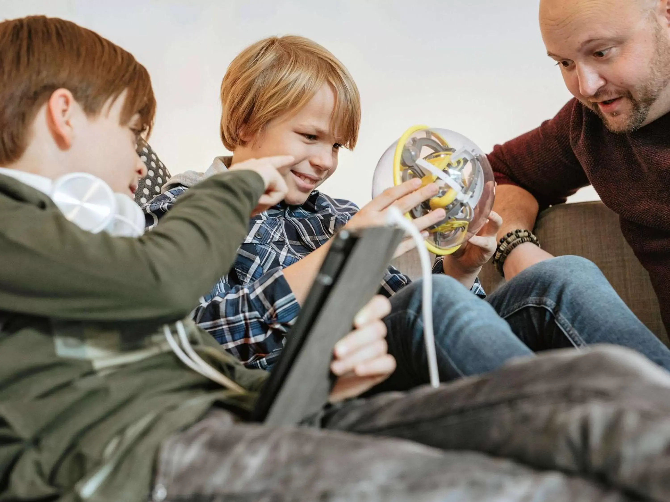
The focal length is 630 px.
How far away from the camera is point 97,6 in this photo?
223 cm

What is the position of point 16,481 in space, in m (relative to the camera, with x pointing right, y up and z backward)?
(-0.29, -0.21, -0.58)

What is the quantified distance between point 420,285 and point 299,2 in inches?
65.0

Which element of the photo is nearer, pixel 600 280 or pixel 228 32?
pixel 600 280

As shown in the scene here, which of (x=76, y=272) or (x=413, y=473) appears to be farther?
(x=76, y=272)

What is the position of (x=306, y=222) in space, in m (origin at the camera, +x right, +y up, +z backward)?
(-0.06, 0.06, -1.35)

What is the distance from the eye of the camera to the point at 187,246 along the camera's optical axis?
644 millimetres

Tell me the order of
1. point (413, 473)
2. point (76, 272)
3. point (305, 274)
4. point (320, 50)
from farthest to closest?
point (320, 50)
point (305, 274)
point (76, 272)
point (413, 473)

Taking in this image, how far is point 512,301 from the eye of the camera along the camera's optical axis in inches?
42.2

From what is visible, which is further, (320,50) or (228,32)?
(228,32)

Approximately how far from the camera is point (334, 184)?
2.32 meters

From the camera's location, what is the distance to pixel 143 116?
2.83ft

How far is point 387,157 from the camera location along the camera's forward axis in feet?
3.52

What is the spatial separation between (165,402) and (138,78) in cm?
45

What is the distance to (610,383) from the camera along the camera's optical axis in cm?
48

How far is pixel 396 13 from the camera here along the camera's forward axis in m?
2.25

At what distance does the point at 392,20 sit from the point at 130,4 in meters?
0.93

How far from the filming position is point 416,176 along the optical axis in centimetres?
103

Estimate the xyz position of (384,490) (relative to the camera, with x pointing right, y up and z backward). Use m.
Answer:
(0.04, -0.18, -0.47)

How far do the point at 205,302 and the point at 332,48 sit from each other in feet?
4.65

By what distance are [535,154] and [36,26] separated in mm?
1181

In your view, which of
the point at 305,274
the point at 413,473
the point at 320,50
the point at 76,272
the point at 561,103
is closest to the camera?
the point at 413,473

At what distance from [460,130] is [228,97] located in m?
1.13
